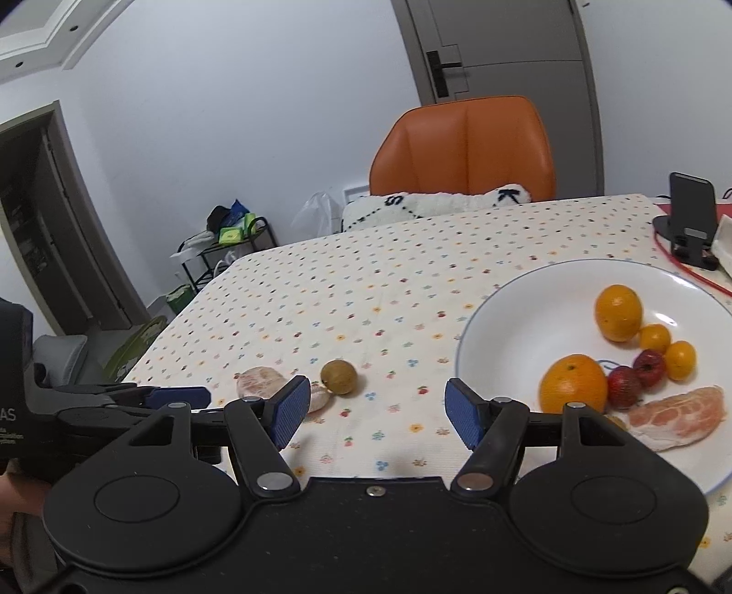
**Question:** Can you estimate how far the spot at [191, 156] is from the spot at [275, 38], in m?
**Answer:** Around 0.886 m, point to point.

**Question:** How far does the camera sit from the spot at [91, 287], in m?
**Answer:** Estimated at 2.213 m.

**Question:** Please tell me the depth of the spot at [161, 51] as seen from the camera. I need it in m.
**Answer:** Looks like 1.329 m.

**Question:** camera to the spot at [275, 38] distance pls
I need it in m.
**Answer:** I'd say 1.294 m.

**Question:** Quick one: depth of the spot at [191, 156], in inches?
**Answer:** The camera is 68.4 in from the spot at [191, 156].

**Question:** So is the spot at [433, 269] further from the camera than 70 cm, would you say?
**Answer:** No

